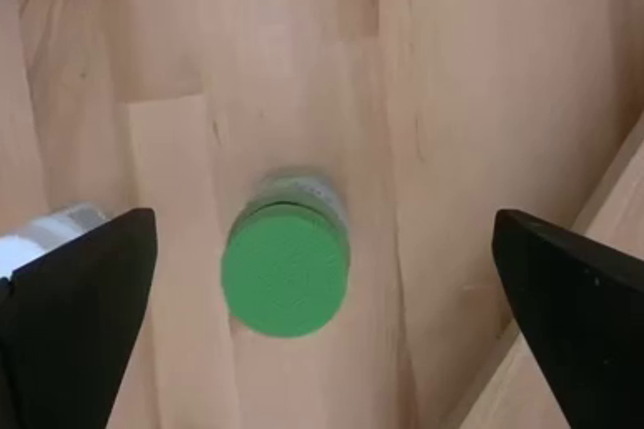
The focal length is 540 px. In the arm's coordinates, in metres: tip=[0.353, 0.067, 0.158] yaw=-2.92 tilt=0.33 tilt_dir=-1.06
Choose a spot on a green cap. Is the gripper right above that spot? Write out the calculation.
Green cap: pixel (287, 251)
Where the gripper would land: (334, 157)
Error right in the picture ~ -0.015 m
Error up in the picture ~ -0.023 m
Picture right, in the arm's axes = (cos(yaw), sin(yaw)) = (cos(-2.92), sin(-2.92)) = (-0.976, -0.220)
Picture up, in the arm's axes = (-sin(yaw), cos(yaw)) = (0.220, -0.976)
Move = error right * picture right + error up * picture up = -0.015 * (-0.976, -0.220) + (-0.023) * (0.220, -0.976) = (0.010, 0.026) m
Goal = tip + move = (0.353, 0.067) + (0.010, 0.026) = (0.363, 0.093) m
Distance to move = sqrt(0.010**2 + 0.026**2) = 0.028 m
Lined up (within 0.02 m)? 0.028 >= 0.02, so no
